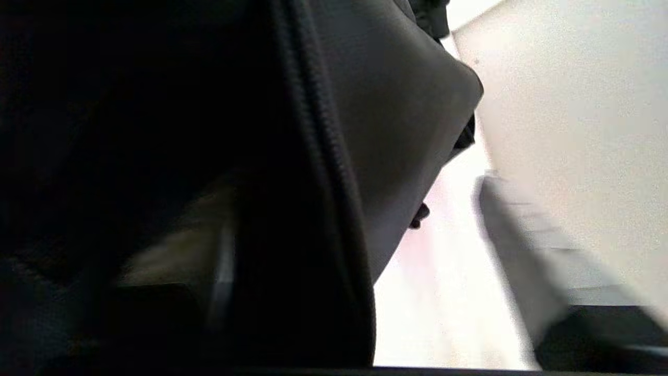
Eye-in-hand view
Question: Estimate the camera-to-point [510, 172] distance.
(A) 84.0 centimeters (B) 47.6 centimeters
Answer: B

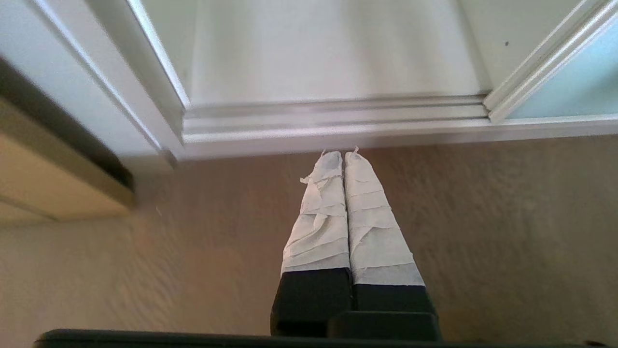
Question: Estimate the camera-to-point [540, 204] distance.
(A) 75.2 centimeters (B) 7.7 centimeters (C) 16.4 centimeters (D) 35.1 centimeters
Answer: A

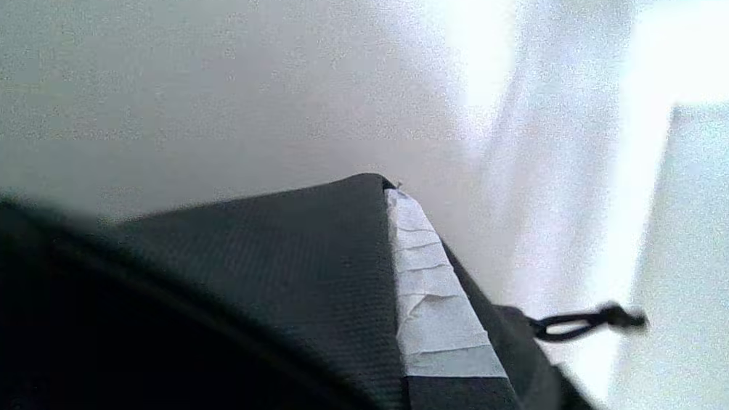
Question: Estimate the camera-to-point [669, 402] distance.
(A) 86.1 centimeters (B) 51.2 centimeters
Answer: B

